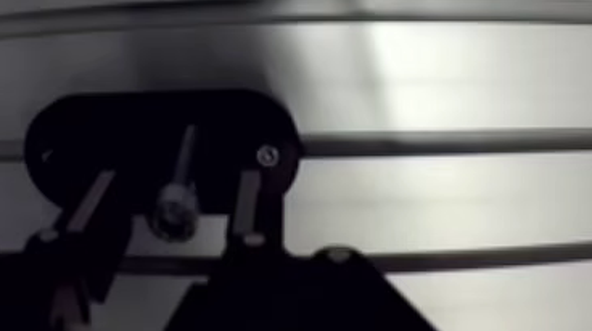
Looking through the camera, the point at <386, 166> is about 9.0 in away.
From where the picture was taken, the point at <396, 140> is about 9.0 in away.
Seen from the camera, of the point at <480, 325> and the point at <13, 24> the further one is the point at <480, 325>.
